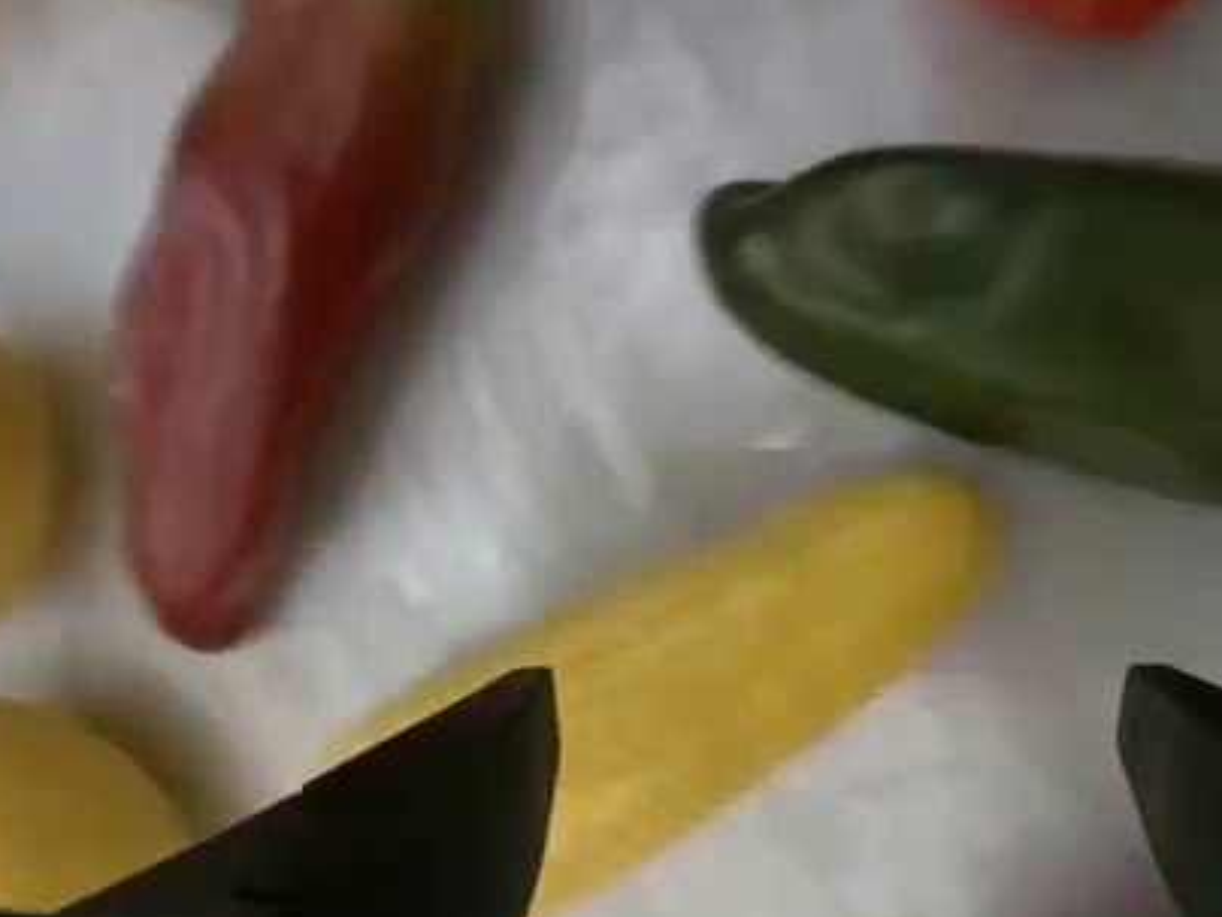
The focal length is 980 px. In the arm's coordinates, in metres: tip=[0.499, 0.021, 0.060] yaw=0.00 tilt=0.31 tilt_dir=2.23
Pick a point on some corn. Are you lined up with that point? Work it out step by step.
Corn: at (676, 694)
Going straight down, the gripper lands at: (858, 666)
Gap right in the image: about -0.025 m
Gap up in the image: about -0.004 m
Image right, in the arm's axes = (cos(yaw), sin(yaw)) = (cos(0.00), sin(0.00)) = (1.000, 0.000)
Image up, in the arm's axes = (-sin(yaw), cos(yaw)) = (0.000, 1.000)
Move = gap right * image right + gap up * image up = -0.025 * (1.000, 0.000) + (-0.004) * (0.000, 1.000) = (-0.025, -0.004) m
Goal = tip + move = (0.499, 0.021) + (-0.025, -0.004) = (0.474, 0.017) m
Distance to move = sqrt((-0.025)^2 + (-0.004)^2) = 0.025 m
Lined up (within 0.02 m)? 0.025 >= 0.02, so no
